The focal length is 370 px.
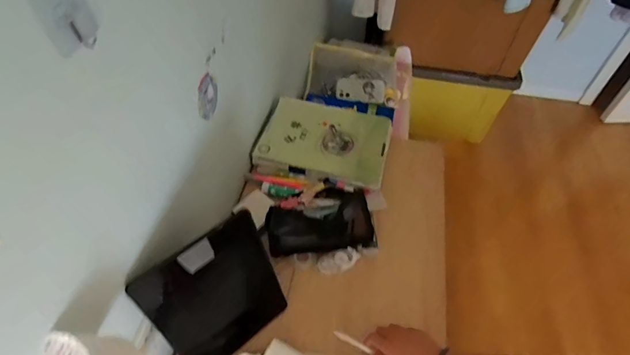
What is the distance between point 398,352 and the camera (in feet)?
1.82

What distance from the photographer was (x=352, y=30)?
5.856ft

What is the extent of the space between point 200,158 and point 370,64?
2.615 ft

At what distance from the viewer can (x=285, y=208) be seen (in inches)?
27.80

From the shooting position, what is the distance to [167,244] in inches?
24.66

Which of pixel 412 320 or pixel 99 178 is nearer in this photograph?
pixel 99 178

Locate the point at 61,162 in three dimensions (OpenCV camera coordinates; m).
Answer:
(-0.415, -0.024, 0.611)

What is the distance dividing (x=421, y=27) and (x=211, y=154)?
119.9cm

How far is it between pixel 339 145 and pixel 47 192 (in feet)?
1.86

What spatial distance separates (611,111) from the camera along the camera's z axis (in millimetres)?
1820

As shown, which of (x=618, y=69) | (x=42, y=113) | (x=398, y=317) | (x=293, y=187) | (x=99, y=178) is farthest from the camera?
(x=618, y=69)

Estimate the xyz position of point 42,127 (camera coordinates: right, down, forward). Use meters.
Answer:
(-0.431, -0.080, 0.592)

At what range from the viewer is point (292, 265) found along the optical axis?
2.385 feet

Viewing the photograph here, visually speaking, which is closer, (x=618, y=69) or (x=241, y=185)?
(x=241, y=185)

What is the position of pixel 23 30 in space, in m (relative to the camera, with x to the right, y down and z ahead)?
(-0.439, -0.221, 0.563)

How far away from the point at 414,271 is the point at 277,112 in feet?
1.61

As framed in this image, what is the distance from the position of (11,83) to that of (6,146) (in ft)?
0.31

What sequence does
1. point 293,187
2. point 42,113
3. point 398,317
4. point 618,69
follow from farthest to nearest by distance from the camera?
point 618,69 > point 293,187 > point 398,317 > point 42,113

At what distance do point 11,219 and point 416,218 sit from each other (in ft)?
2.30

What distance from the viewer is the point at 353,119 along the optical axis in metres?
0.92

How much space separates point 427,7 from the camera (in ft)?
4.87

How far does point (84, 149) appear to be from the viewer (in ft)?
2.09
